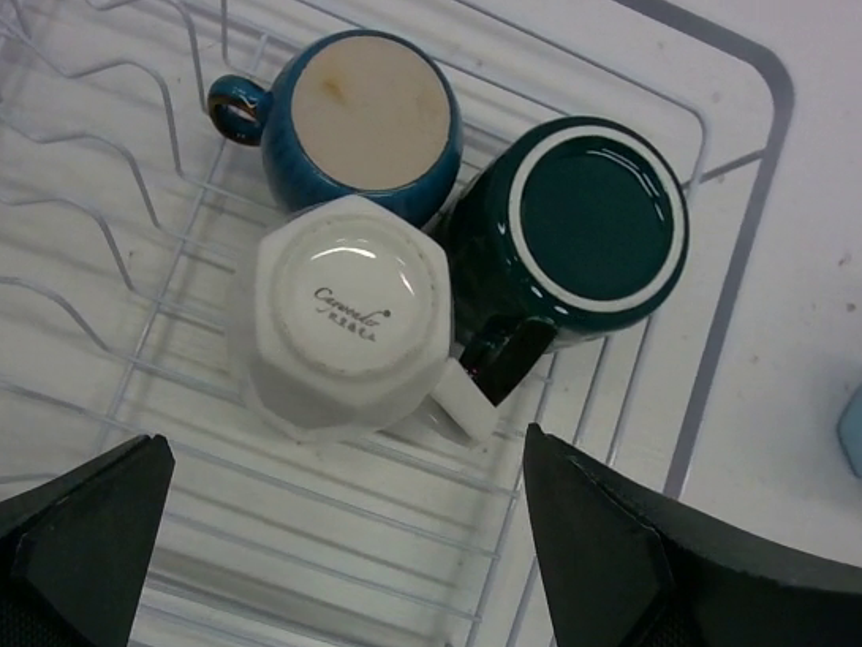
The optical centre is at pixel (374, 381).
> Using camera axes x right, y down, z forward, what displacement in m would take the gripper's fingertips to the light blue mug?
(0.002, -0.124, 0.084)
